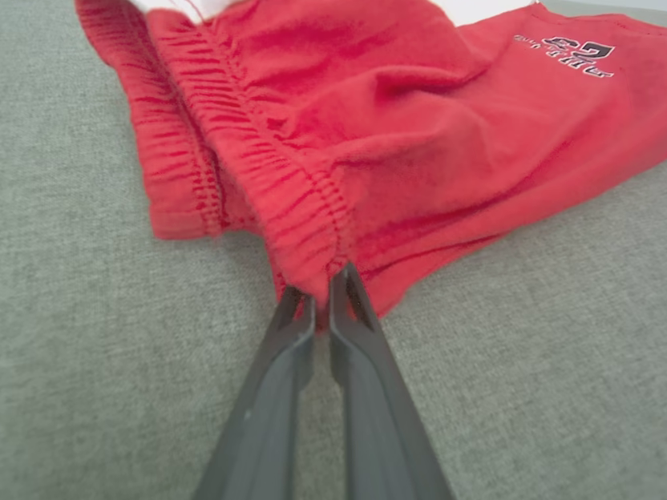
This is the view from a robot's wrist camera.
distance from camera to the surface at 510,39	7.5 in
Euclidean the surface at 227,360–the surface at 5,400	1.9 in
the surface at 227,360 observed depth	3.7 in
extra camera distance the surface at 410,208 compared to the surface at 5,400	1.2 in
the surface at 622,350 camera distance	4.7 in
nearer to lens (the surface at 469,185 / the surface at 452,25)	the surface at 469,185
